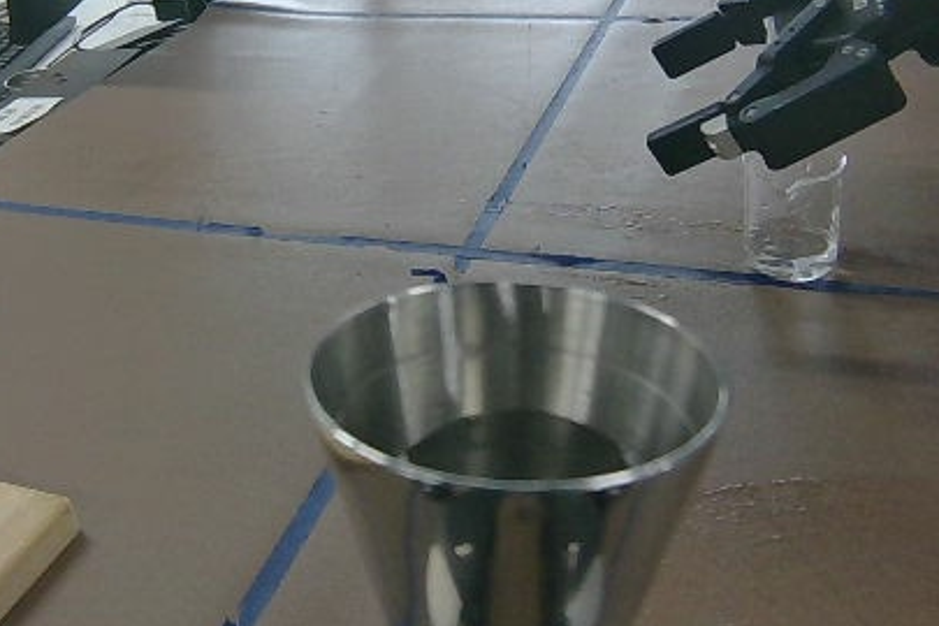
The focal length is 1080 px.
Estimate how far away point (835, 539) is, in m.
0.392
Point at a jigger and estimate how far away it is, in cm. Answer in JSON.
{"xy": [515, 430], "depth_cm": 20.4}
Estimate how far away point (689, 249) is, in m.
0.582
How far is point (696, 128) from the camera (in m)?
0.506
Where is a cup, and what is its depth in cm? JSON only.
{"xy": [798, 223], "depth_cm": 54.1}
